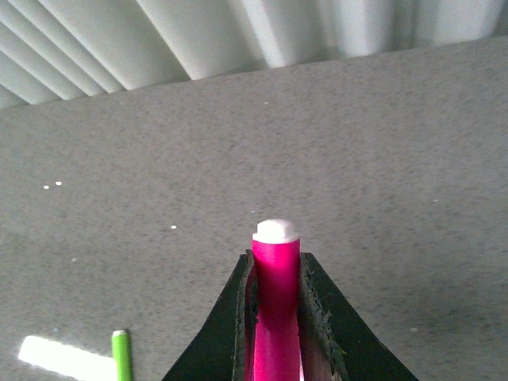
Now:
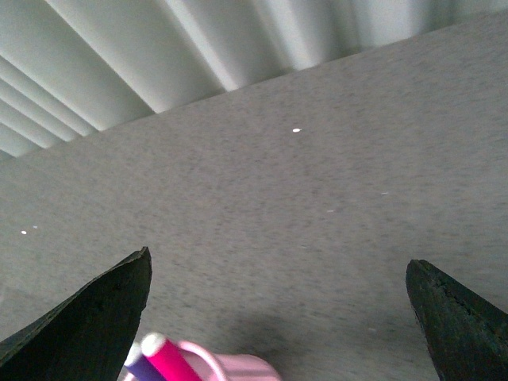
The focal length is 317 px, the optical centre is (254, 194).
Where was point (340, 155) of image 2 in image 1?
[393, 156]
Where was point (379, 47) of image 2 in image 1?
[440, 43]
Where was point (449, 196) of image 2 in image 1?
[503, 213]
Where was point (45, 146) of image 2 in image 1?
[65, 97]
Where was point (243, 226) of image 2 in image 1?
[287, 213]
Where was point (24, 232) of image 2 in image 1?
[46, 187]
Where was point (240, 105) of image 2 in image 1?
[286, 85]
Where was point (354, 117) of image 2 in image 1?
[410, 117]
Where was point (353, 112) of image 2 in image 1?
[409, 112]
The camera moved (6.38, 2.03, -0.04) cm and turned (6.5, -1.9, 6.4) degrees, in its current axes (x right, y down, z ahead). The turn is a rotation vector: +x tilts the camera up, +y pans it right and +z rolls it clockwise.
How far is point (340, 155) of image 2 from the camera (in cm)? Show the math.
Same point in image 1: (393, 156)
Lens distortion: small
Corrected for the turn = (393, 156) rotated by (-6.5, 1.9, -6.4) degrees = (401, 176)
Disparity in x = 401 − 340 = 61 px
Pixels from centre = 401 − 254 = 147 px
Depth = (focal length × move right − pixels from centre × move ahead) / disparity = (317 × 6.38 − 147 × (-0.04)) / 61 = (2022.46 − (-5.88)) / 61 = 2028.34 / 61 = 33.3 cm
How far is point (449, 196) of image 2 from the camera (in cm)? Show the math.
Same point in image 1: (503, 213)
Lens distortion: small
Corrected for the turn = (503, 213) rotated by (-6.5, 1.9, -6.4) degrees = (525, 221)
Disparity in x = 525 − 449 = 76 px
Pixels from centre = 525 − 254 = 271 px
Depth = (focal length × move right − pixels from centre × move ahead) / disparity = (317 × 6.38 − 271 × (-0.04)) / 76 = (2022.46 − (-10.84)) / 76 = 2033.3 / 76 = 26.8 cm
